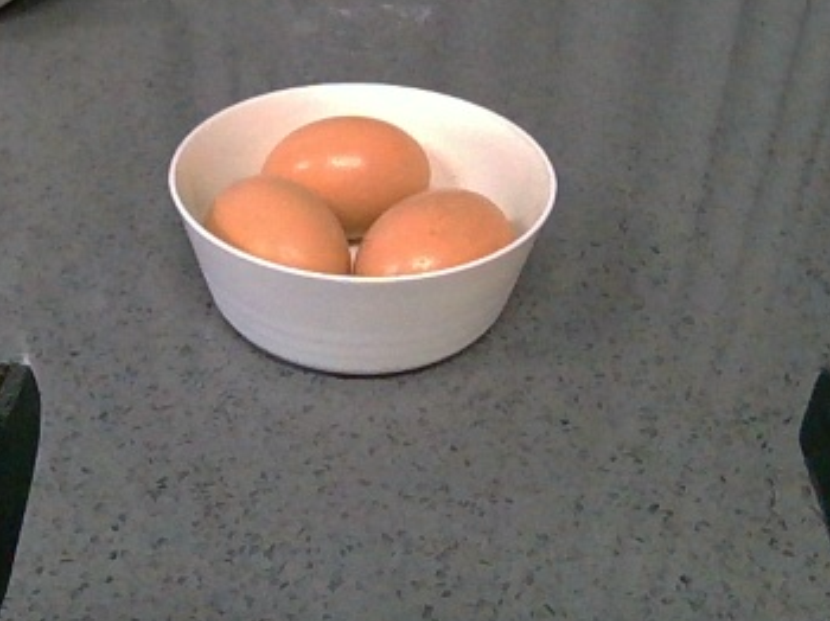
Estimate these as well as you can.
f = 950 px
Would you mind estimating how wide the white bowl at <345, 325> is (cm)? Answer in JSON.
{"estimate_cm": 10.4}
